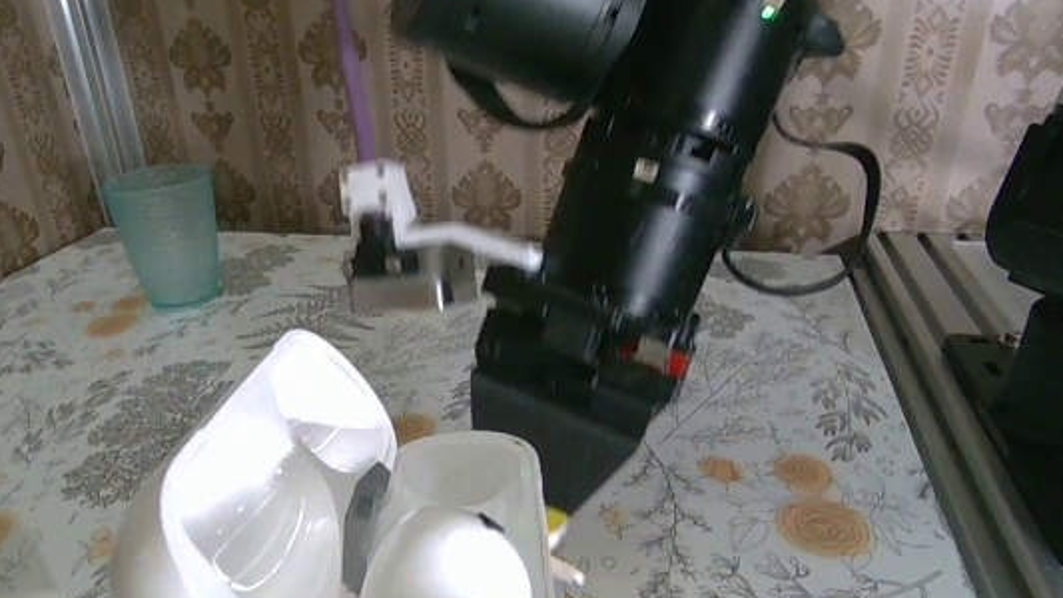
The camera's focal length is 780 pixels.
Which border of the frame, left or right, lies furthest from the charging case at pixel (236,559)?
right
Because of the teal cup, which side of the frame is the safe lane, left or right?
right
